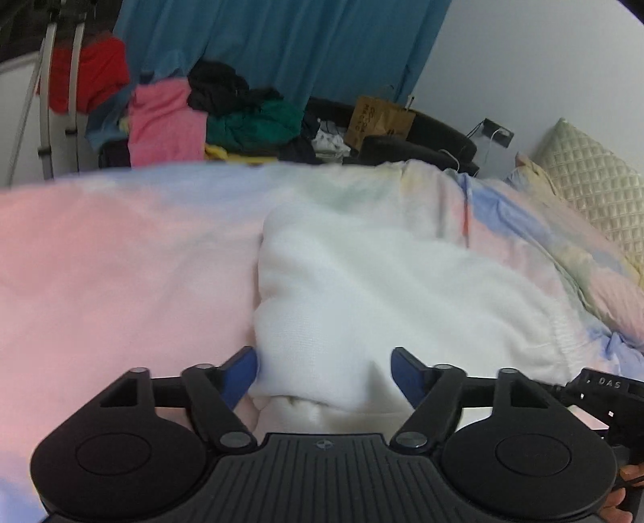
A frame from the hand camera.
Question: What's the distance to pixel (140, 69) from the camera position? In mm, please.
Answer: 872 mm.

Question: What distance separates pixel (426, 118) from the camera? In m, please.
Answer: 1.308 m.

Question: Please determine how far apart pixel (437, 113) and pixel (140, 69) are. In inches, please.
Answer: 58.4 in.

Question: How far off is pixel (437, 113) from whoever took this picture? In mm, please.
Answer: 1362 mm.

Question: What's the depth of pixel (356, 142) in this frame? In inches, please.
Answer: 52.3 in.

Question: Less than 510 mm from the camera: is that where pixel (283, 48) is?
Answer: No.

